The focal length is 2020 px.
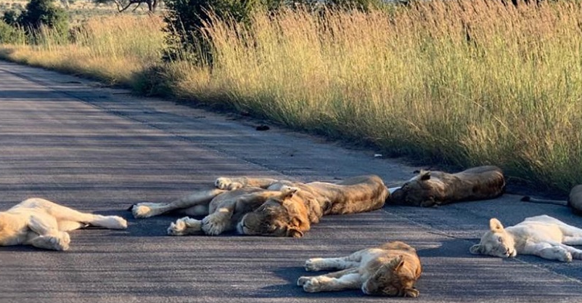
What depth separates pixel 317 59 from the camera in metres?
32.1

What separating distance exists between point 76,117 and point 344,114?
619cm

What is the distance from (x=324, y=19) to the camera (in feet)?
116

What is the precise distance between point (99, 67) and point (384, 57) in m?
23.9

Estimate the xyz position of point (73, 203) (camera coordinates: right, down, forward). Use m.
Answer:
(-1.85, 0.44, 17.24)

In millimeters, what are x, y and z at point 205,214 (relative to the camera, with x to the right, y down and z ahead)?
(-662, 490, 15686)

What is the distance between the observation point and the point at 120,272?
1275 cm

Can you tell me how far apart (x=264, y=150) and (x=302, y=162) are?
1931 millimetres

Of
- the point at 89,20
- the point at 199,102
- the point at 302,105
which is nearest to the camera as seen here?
the point at 302,105

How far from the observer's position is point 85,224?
49.7ft

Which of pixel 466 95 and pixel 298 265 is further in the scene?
pixel 466 95

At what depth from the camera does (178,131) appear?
91.6 feet

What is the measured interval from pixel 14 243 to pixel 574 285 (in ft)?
13.5

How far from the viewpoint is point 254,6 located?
1664 inches

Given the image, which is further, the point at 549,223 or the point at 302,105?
the point at 302,105

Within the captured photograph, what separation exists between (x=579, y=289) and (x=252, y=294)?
6.51 ft

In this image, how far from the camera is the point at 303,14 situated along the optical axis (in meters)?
37.2

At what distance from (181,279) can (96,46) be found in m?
48.0

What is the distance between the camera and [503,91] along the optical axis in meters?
22.2

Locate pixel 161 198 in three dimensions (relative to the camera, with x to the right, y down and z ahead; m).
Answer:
(-1.13, 0.41, 17.64)

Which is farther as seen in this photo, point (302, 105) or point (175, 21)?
point (175, 21)

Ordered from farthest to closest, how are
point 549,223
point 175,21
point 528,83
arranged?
1. point 175,21
2. point 528,83
3. point 549,223

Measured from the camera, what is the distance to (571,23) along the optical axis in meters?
22.2
